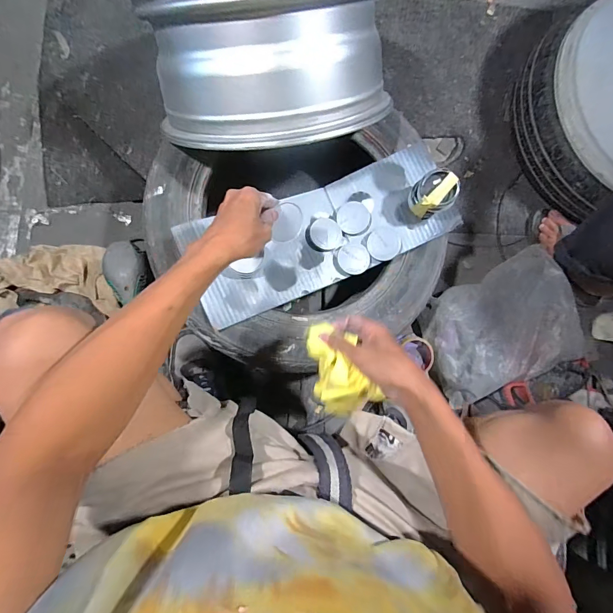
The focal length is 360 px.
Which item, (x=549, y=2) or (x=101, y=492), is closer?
(x=101, y=492)

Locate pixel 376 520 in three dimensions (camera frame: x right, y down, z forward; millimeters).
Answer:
(79, 241, 402)

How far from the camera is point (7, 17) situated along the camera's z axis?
743 millimetres

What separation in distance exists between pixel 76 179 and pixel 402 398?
29.98 inches

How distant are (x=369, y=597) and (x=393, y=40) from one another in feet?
3.397

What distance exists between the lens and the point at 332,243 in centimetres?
63.9

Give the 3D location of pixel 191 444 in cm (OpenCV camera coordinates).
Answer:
(-13.3, 15.9, 41.2)

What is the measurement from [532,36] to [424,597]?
116.8 cm

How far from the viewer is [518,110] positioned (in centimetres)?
81.3

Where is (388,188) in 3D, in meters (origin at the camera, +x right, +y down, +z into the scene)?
(0.148, -0.213, 0.647)

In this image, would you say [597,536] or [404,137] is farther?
[597,536]

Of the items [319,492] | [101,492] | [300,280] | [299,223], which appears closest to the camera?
[101,492]

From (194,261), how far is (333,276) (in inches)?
12.52

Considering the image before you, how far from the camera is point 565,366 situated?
71.0 centimetres

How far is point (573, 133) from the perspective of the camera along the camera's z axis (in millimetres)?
723

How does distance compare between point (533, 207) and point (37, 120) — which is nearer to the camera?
point (37, 120)

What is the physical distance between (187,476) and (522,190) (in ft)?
3.006

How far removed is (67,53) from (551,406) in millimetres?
1081

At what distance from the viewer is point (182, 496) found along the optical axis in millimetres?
391

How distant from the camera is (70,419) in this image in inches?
10.75

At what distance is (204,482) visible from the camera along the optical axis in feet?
1.328

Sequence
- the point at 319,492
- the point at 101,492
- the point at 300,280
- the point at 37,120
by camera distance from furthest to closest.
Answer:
the point at 37,120, the point at 300,280, the point at 319,492, the point at 101,492

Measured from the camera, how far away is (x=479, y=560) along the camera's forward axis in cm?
35.0
